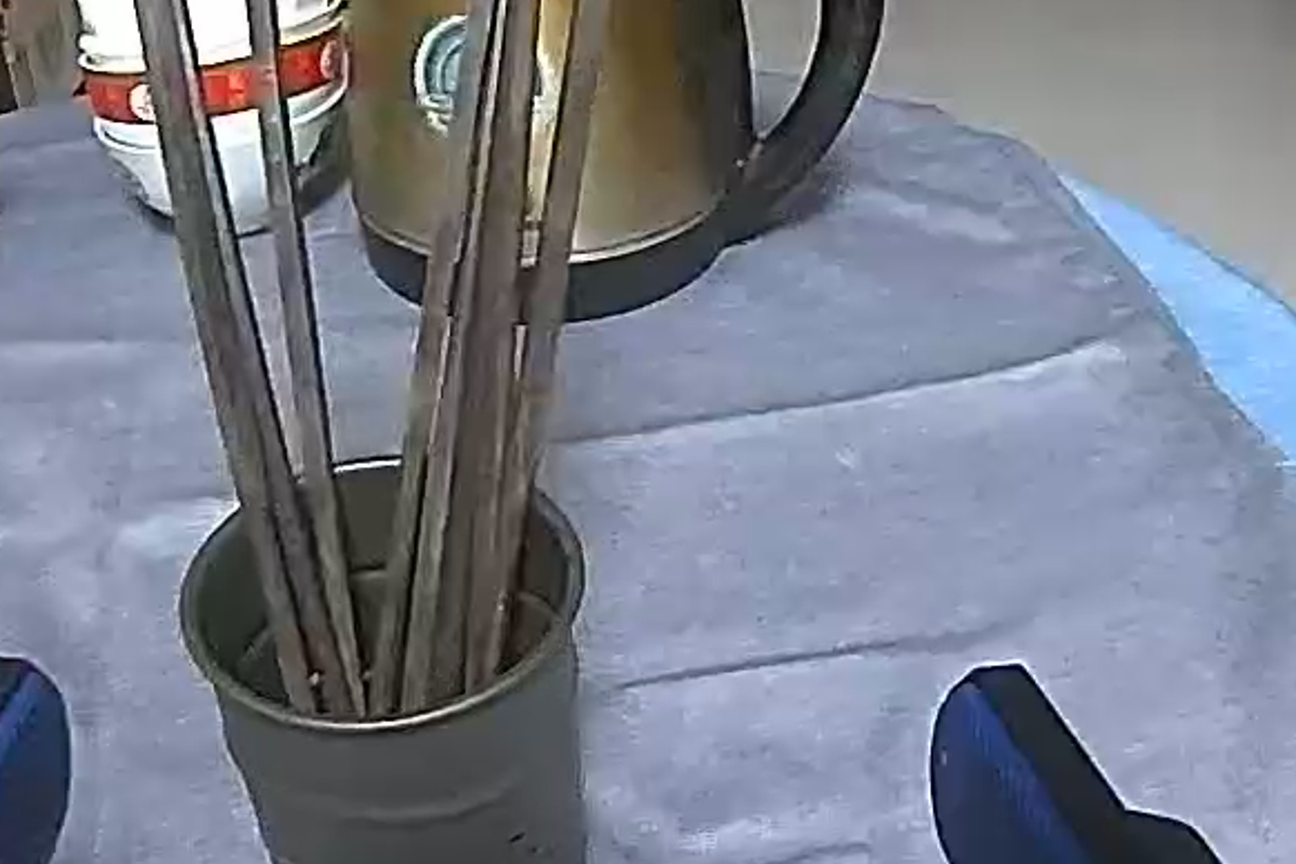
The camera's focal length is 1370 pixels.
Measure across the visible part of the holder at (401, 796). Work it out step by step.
Actual size ≈ 7.1 cm
Opposite edges: (230, 758), (581, 736)
Size in pixels = √((581 − 230)² + (758 − 736)²) = 352 px
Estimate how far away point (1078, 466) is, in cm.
42.5
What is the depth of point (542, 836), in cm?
27.8
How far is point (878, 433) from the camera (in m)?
0.453
